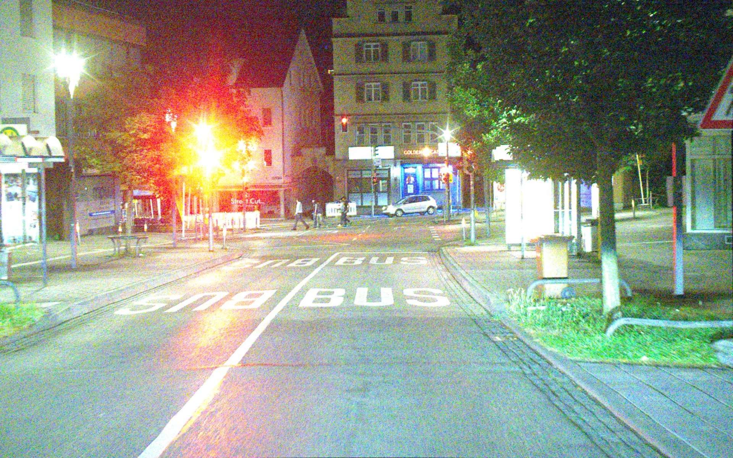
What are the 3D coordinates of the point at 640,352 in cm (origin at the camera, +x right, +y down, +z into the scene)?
(258, 119, 1221)

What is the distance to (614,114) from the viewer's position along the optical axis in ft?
49.4

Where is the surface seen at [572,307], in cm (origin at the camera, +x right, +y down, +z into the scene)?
(268, 106, 1678)

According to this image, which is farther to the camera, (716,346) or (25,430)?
(716,346)

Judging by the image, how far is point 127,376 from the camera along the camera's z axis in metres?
12.2

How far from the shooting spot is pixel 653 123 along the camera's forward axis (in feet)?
49.7

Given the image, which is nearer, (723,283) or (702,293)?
(702,293)

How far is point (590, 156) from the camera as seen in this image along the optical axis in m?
16.0

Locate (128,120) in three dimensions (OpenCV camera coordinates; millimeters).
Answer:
(-6835, -3010, 37987)

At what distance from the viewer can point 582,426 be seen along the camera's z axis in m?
9.09

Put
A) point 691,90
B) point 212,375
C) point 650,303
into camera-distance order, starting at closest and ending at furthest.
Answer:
point 212,375
point 691,90
point 650,303

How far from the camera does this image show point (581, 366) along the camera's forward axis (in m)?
12.2

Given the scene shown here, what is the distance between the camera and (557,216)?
116ft

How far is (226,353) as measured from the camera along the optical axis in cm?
1390

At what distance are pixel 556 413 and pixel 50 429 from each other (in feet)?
12.0

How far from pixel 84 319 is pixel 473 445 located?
11651 millimetres

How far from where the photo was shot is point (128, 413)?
9894 mm

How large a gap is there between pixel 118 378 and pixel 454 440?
449 cm

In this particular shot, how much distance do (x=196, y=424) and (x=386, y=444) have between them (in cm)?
156

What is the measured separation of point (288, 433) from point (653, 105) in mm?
7723

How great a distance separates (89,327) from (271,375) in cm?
702

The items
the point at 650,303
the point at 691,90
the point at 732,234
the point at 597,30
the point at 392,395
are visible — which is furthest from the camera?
the point at 732,234

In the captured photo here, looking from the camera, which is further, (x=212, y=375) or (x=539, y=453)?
(x=212, y=375)
